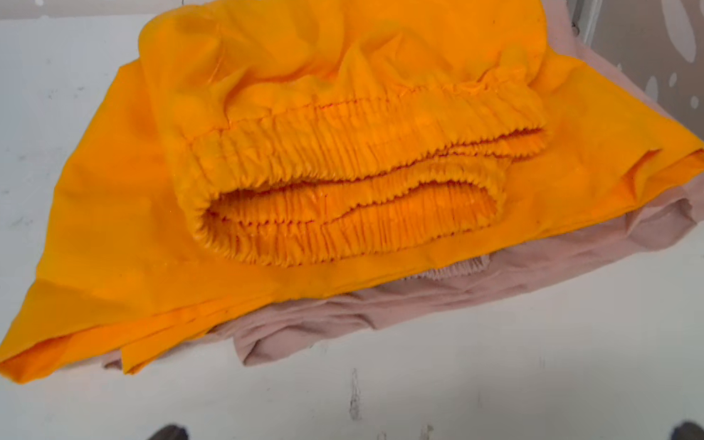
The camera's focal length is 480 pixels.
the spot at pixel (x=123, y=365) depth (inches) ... 8.7
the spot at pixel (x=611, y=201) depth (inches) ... 8.8
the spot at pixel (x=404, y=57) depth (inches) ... 10.2
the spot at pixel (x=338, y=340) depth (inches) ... 9.2
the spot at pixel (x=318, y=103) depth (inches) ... 8.9
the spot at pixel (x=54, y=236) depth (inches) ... 8.9
